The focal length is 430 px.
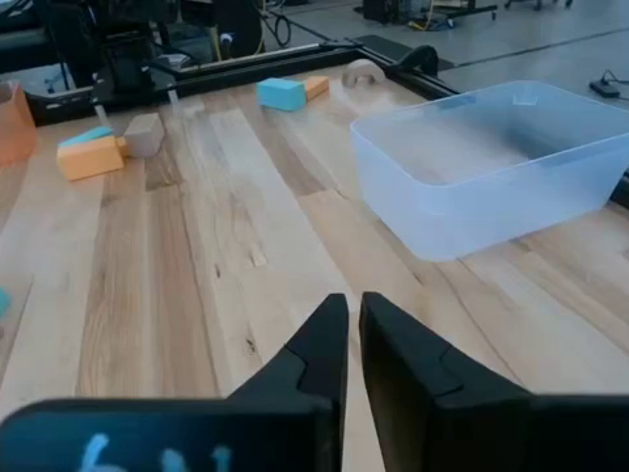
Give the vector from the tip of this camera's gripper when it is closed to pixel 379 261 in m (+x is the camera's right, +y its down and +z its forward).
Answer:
(0.037, -0.001, 0.198)

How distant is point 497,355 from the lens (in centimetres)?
23.3

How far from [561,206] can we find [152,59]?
2.005ft

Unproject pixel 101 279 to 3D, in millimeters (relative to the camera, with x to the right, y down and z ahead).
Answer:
(-161, 33, 319)

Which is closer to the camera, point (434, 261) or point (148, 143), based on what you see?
point (434, 261)

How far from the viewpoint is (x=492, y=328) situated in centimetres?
24.9

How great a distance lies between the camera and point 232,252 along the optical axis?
332 millimetres

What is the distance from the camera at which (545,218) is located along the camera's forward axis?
312 millimetres

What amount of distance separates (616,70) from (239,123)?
9.864 ft

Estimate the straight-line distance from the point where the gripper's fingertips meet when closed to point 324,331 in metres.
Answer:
0.029

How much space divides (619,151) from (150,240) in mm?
359

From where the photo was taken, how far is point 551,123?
1.217ft

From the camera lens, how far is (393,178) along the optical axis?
0.956 ft

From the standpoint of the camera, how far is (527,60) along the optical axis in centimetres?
296.1

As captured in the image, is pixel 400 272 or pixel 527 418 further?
pixel 400 272

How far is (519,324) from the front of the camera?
0.249m

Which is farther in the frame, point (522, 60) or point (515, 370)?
point (522, 60)

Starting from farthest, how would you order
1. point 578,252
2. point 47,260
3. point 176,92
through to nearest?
1. point 176,92
2. point 47,260
3. point 578,252

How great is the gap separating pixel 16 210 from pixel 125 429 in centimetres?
48.2

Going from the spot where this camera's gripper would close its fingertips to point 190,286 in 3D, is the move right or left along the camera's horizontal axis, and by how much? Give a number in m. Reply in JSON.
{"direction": "left", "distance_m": 0.098}

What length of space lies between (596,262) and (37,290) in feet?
1.315

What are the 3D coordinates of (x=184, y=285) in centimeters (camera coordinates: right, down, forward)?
(-9.4, 3.5, 30.6)

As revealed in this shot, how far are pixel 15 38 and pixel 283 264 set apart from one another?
98.3 centimetres

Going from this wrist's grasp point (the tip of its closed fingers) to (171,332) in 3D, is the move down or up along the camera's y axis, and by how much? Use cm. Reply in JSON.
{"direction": "down", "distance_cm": 4.2}

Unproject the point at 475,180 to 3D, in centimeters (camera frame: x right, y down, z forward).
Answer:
(9.8, -3.4, 26.0)

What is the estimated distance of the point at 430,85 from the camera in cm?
55.1

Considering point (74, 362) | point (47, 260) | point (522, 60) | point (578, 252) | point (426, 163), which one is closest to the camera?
point (74, 362)
